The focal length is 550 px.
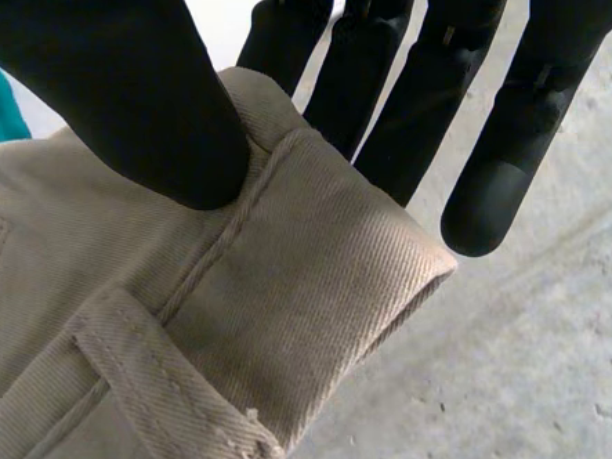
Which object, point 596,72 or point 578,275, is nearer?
point 578,275

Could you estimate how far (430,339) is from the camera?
674 mm

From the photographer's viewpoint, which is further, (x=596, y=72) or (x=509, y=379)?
(x=596, y=72)

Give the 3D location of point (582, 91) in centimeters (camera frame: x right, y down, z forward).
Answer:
(40.1, -19.9, 78.7)

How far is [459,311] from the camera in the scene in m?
0.681

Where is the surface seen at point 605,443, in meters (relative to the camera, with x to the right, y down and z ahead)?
(0.321, 0.229, 0.573)

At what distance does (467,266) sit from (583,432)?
0.760 feet

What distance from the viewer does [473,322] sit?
67.0 centimetres

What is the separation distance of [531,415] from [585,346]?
0.104 m

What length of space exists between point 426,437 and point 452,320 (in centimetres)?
14.6

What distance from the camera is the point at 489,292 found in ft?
2.240

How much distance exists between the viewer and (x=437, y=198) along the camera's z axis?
0.764 m

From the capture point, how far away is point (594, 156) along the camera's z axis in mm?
734

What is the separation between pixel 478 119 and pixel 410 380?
0.402 m

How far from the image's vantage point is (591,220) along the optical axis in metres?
0.693

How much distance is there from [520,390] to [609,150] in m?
0.355

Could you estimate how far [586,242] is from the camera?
26.82 inches

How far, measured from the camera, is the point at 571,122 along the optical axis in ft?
2.519

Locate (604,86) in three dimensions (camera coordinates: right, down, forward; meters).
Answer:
(0.431, -0.206, 0.782)

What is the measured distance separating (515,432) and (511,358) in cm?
8.3
